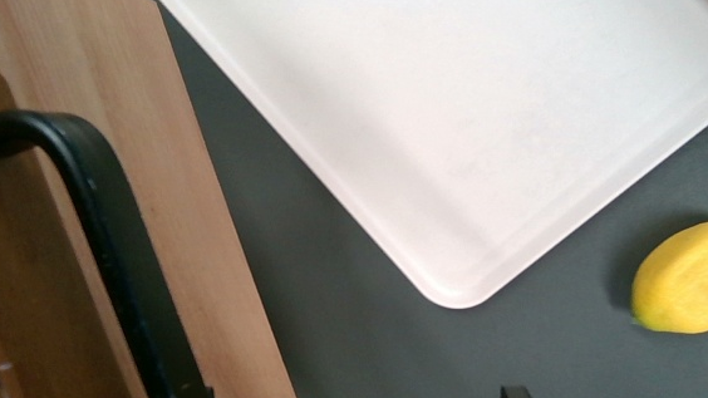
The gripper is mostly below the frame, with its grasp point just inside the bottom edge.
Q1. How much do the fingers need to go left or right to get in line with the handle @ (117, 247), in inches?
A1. 1.8 in to the left

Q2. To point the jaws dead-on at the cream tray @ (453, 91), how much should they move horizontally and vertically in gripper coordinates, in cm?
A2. 5.8 cm to the right and 12.6 cm up

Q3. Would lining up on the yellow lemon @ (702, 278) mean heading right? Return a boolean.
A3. true

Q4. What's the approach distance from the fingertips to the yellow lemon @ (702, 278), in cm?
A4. 14.2 cm

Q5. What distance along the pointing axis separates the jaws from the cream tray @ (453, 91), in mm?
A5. 204 mm

